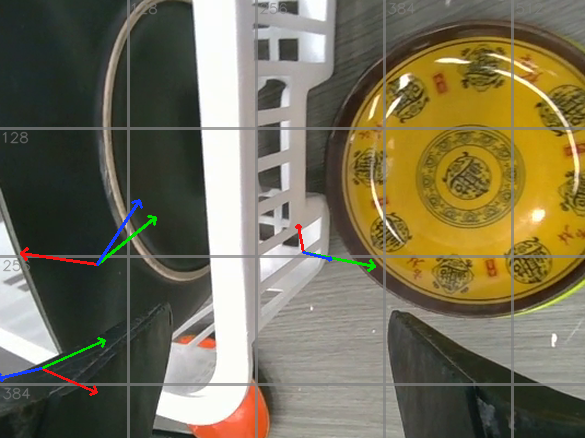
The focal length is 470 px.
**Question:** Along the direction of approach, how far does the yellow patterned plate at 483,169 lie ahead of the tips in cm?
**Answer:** 11.2

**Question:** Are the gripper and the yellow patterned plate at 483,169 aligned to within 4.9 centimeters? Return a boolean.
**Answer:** False

